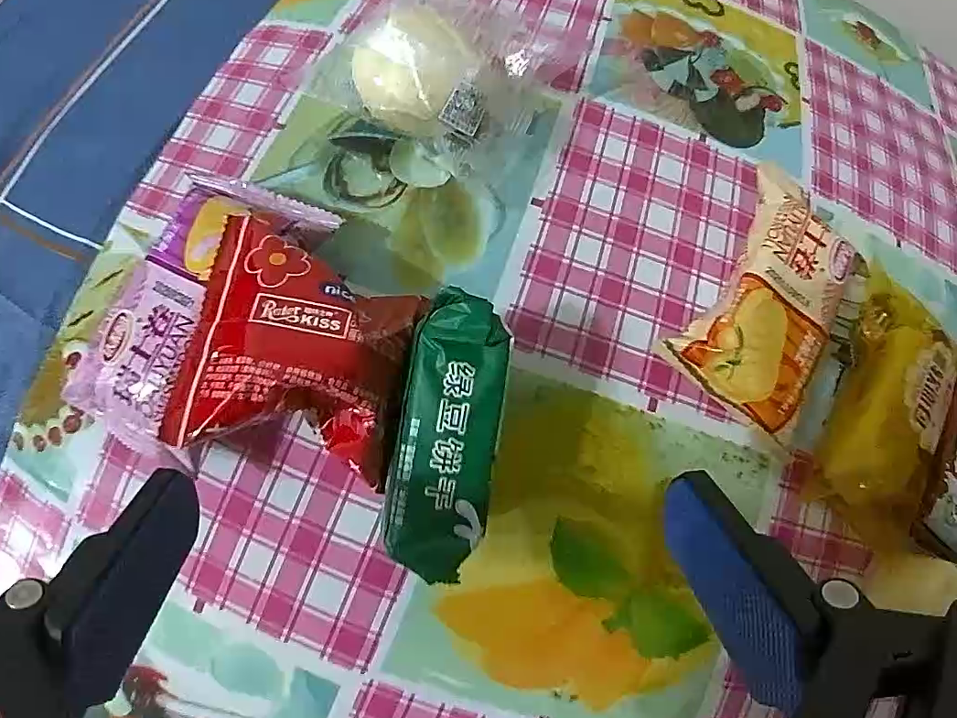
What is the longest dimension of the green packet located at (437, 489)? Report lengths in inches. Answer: approximately 3.1 in
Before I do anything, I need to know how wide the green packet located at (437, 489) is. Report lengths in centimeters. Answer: approximately 2.6 cm
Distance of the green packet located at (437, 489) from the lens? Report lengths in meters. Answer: approximately 0.140 m
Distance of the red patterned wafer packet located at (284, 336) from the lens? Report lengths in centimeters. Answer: approximately 15.0 cm
